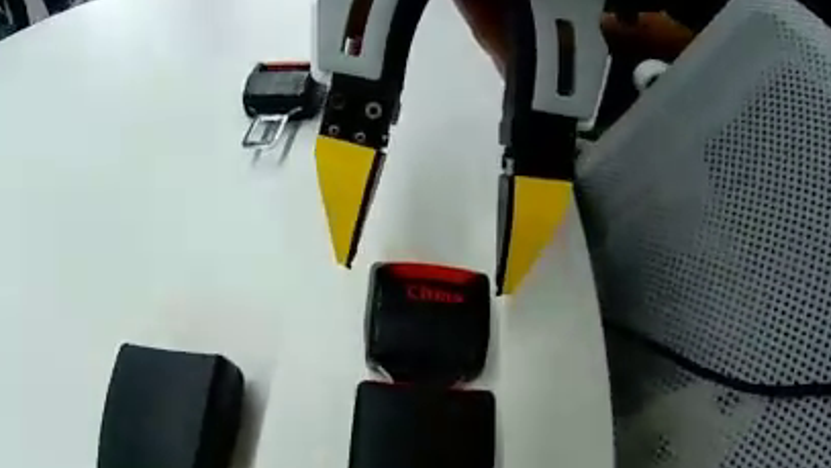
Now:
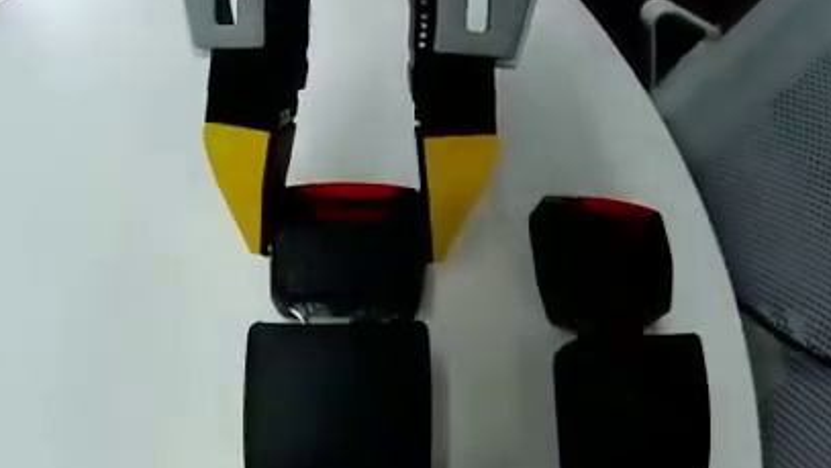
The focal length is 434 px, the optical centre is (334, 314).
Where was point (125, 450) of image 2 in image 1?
[48, 423]
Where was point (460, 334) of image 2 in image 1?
[287, 374]
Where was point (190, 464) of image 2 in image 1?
[85, 439]
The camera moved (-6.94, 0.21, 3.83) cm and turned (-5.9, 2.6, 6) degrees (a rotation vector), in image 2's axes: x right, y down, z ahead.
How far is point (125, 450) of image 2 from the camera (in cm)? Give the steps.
In image 1: (48, 423)
Lens distortion: too large to triangulate
Depth ≈ 13.6 cm
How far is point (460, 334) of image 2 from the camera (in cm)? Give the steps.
In image 1: (287, 374)
Lens distortion: small
With the camera's turn undone = (287, 374) rotated by (5.9, -2.6, -6) degrees = (272, 335)
Parallax in x = 272 - 460 = -188 px
Pixels from centre = 272 - 334 = -62 px
Depth = (focal length * move right - pixels from centre * move ahead) / parallax = (434 * (-6.94) - (-62) * 3.83) / (-188) = (-3011.96 - (-237.46)) / (-188) = -2774.5 / (-188) = 14.8 cm
